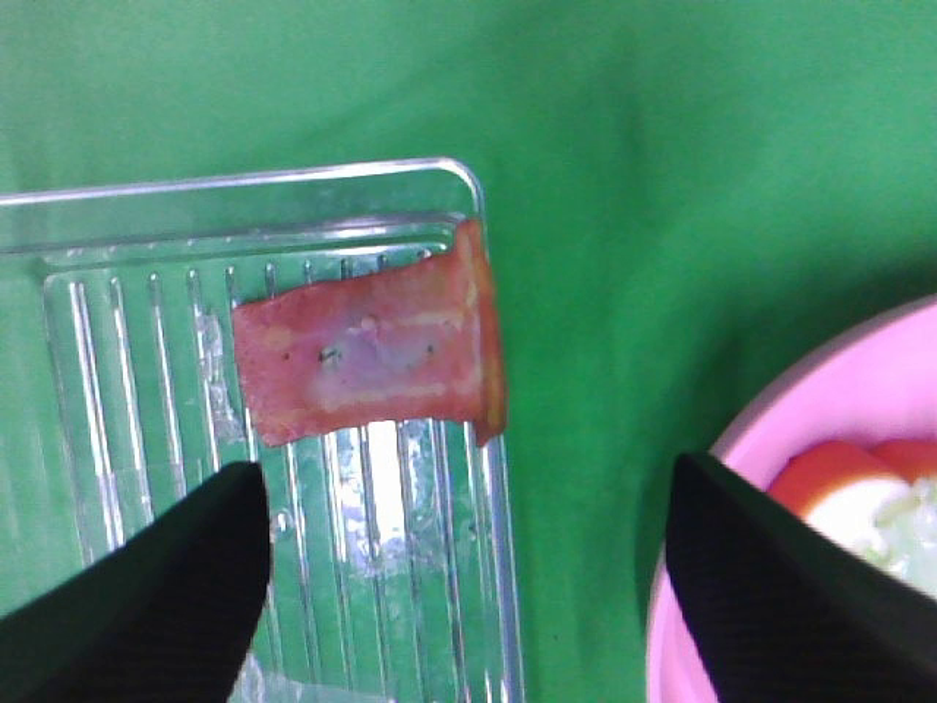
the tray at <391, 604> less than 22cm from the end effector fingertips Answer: Yes
